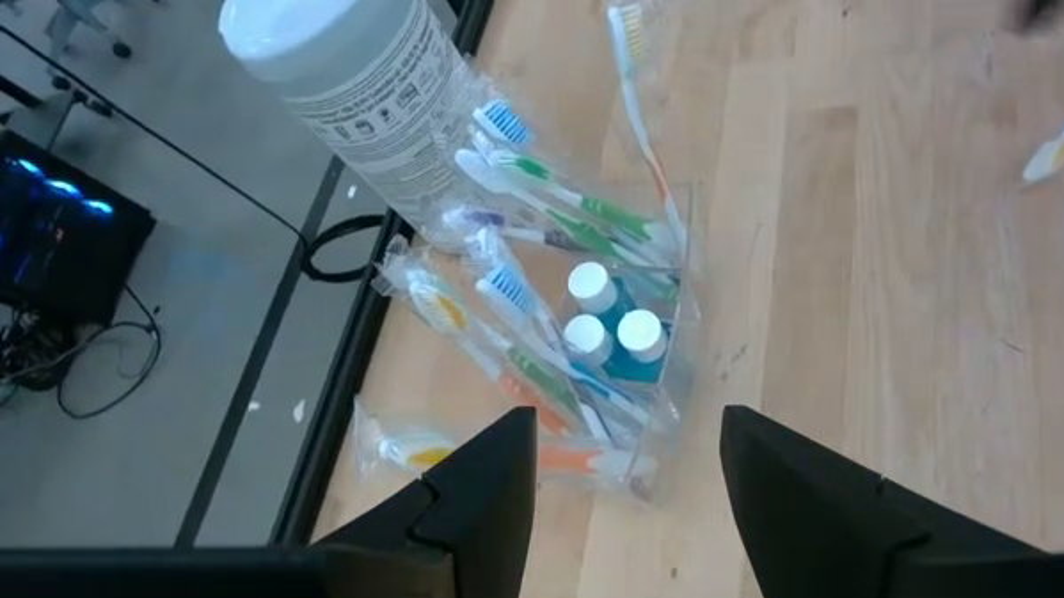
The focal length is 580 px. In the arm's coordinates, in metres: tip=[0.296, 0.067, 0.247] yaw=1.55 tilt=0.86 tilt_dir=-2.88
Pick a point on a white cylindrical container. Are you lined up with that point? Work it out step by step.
White cylindrical container: at (365, 98)
Spot straight below the gripper: (728, 551)
Gap right in the image ≈ -0.157 m
Gap up in the image ≈ 0.223 m
Image right, in the arm's axes = (cos(yaw), sin(yaw)) = (cos(1.55), sin(1.55)) = (0.021, 1.000)
Image up, in the arm's axes = (-sin(yaw), cos(yaw)) = (-1.000, 0.021)
Move = gap right × image right + gap up × image up = -0.157 × (0.021, 1.000) + 0.223 × (-1.000, 0.021) = (-0.226, -0.152) m
Target = tip + move = (0.296, 0.067) + (-0.226, -0.152) = (0.070, -0.085) m
Length of the move = √((-0.226)² + (-0.152)²) = 0.272 m
Lined up (within 0.02 m)? 0.272 ≥ 0.02, so no
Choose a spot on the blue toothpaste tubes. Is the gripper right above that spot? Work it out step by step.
Blue toothpaste tubes: at (611, 338)
Spot straight below the gripper: (728, 551)
Gap right in the image ≈ -0.042 m
Gap up in the image ≈ 0.099 m
Image right, in the arm's axes = (cos(yaw), sin(yaw)) = (cos(1.55), sin(1.55)) = (0.021, 1.000)
Image up, in the arm's axes = (-sin(yaw), cos(yaw)) = (-1.000, 0.021)
Move = gap right × image right + gap up × image up = -0.042 × (0.021, 1.000) + 0.099 × (-1.000, 0.021) = (-0.100, -0.040) m
Target = tip + move = (0.296, 0.067) + (-0.100, -0.040) = (0.196, 0.027) m
Length of the move = √((-0.100)² + (-0.040)²) = 0.108 m
Lined up (within 0.02 m)? 0.108 ≥ 0.02, so no
